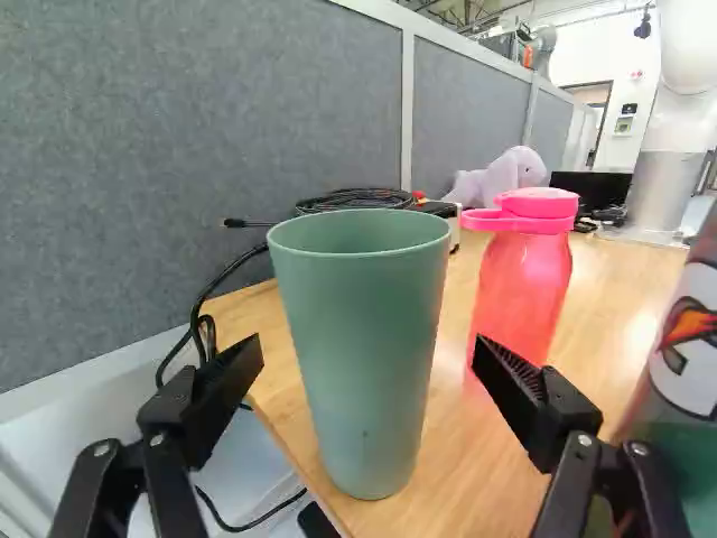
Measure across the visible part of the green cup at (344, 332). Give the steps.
True size: about 16.0 cm
Opposite edges: (324, 465), (363, 209)
Size in pixels = sqrt((363 - 324)^2 + (465 - 209)^2) = 259 px
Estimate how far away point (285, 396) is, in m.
0.24
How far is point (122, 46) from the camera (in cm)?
30.1
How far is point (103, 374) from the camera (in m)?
0.36
